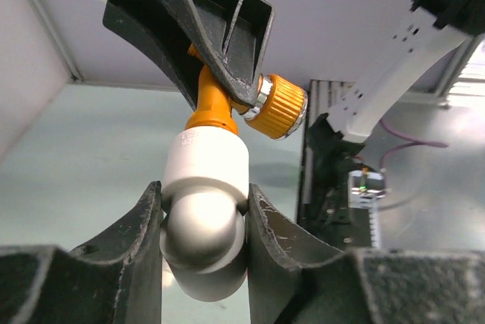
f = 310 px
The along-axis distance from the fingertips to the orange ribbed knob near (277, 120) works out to 6.0 cm.
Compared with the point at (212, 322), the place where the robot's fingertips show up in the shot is higher.
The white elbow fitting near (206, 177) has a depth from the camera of 11.7 cm.
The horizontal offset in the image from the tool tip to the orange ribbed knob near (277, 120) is 4.2 cm to the right.
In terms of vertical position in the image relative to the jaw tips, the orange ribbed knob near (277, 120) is further up.
